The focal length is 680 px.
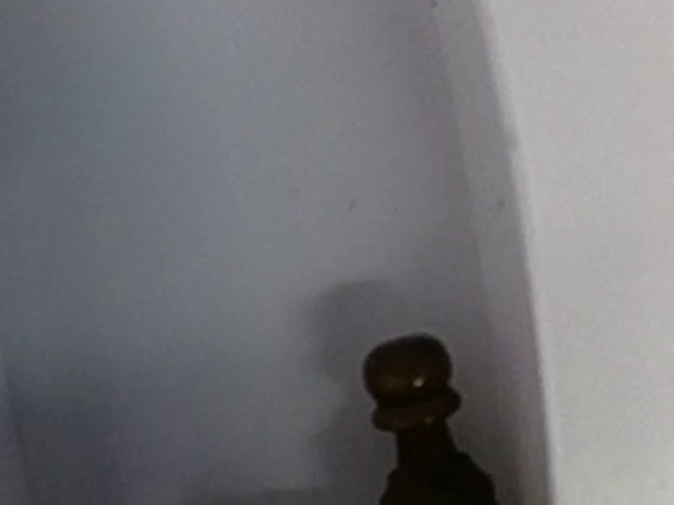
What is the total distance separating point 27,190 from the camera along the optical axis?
102 millimetres

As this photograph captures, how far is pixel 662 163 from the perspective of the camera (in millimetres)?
92

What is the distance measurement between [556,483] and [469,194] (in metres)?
0.04

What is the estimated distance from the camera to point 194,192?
99mm

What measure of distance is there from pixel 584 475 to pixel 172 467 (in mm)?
62

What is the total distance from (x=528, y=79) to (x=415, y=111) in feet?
0.06

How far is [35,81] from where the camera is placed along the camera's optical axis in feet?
0.34

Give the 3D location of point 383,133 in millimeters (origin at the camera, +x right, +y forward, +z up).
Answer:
(7, 97, 17)

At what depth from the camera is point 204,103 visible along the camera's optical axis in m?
0.10

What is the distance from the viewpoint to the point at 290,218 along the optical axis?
98mm

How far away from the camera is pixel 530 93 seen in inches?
3.72

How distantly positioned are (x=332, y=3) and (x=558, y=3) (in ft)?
0.11

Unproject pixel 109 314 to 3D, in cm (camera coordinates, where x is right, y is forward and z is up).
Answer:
(-3.5, 10.0, -0.9)

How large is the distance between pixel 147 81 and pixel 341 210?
36 millimetres

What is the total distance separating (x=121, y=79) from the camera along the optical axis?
0.331ft

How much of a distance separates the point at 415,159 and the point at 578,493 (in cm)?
5.4

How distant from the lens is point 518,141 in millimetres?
94

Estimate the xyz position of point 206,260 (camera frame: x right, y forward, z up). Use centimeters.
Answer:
(-1.9, 9.8, -0.1)
